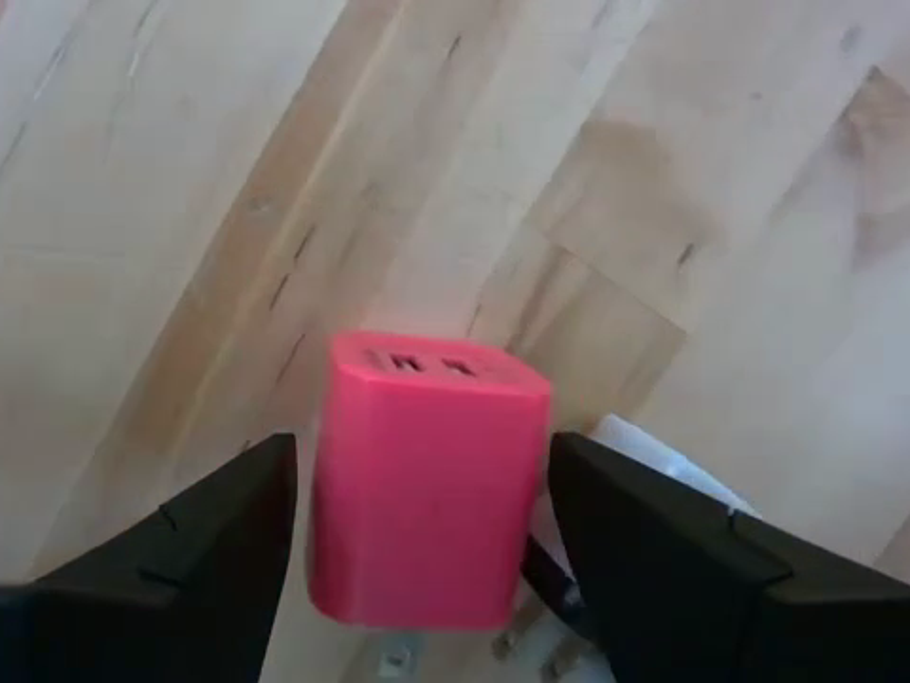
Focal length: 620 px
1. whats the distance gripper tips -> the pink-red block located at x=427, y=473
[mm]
23 millimeters
